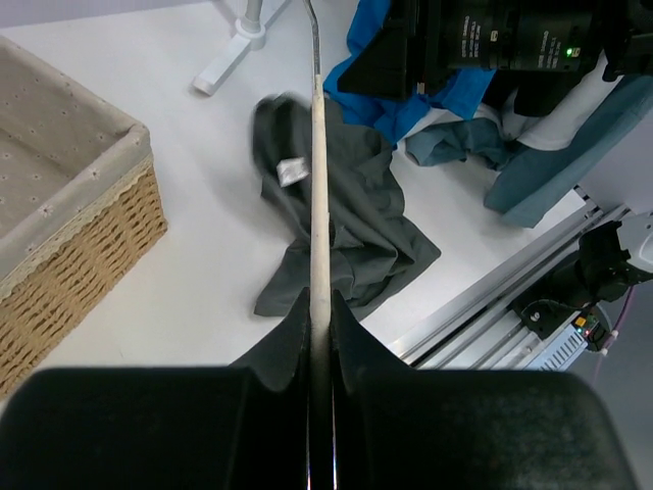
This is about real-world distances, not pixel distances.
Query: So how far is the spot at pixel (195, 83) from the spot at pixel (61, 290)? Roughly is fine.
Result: 384 mm
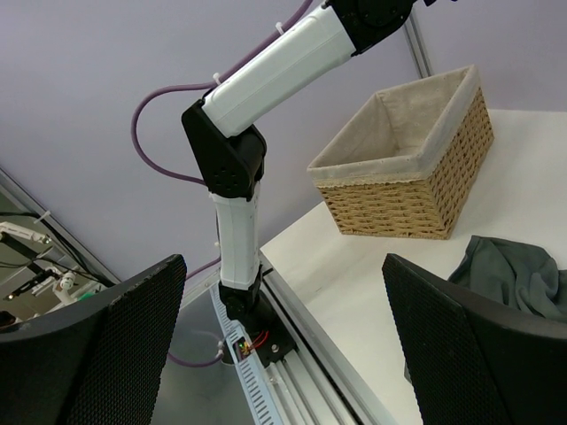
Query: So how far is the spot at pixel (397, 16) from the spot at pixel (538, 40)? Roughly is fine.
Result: 605 mm
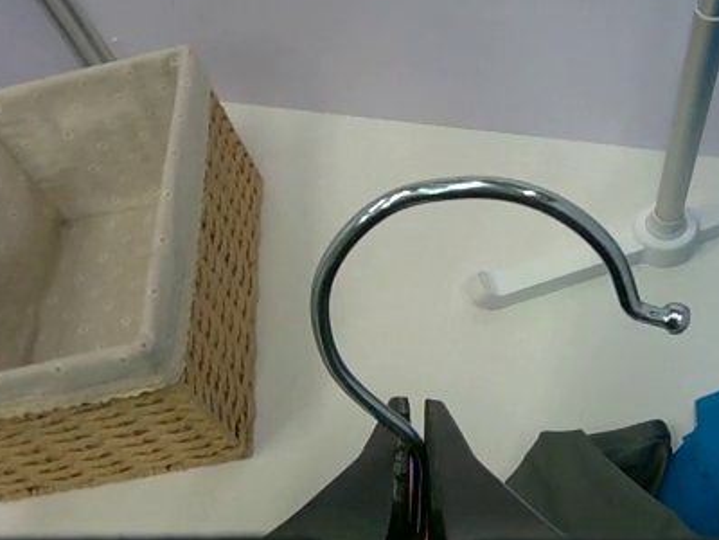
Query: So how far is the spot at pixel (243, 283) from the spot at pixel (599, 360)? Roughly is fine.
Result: 342 mm
